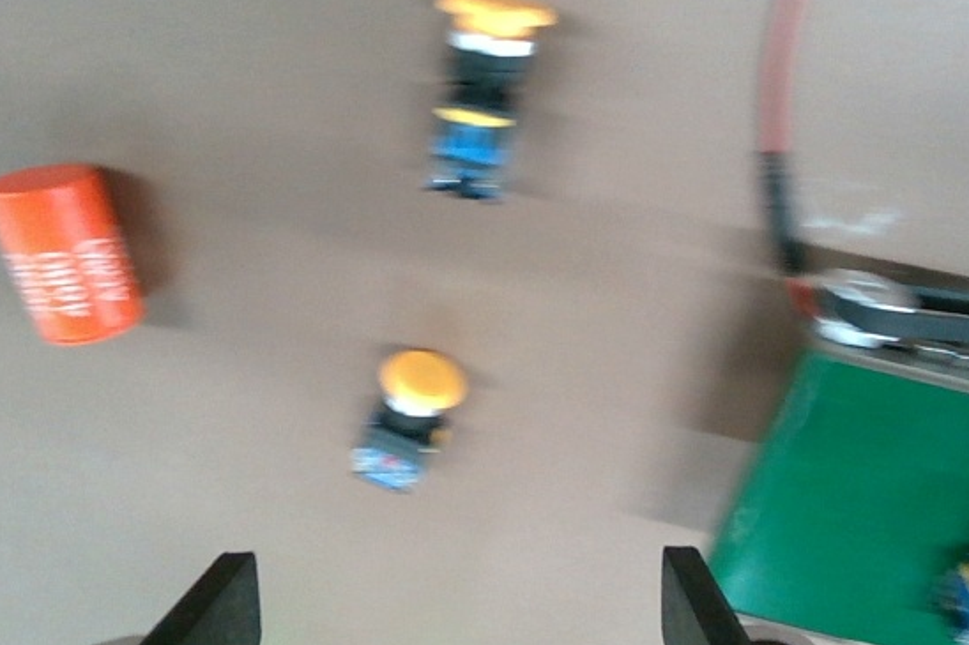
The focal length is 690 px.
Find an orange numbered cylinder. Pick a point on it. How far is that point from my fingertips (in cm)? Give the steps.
Where the fingertips would meet: at (464, 565), depth ≈ 16.4 cm
Orange numbered cylinder: at (52, 220), depth ≈ 31.3 cm
Ahead = object depth − fingertip depth = 31.3 − 16.4 = 14.9 cm
Right of the fingertips ≈ -20.0 cm
Down from the fingertips ≈ -10.2 cm
Straight-line distance = √(ahead² + right² + down²) = √(14.9² + (-20.0)² + (-10.2)²) = 26.9 cm
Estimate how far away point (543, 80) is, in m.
0.290
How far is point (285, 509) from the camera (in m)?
0.442
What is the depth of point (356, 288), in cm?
35.3
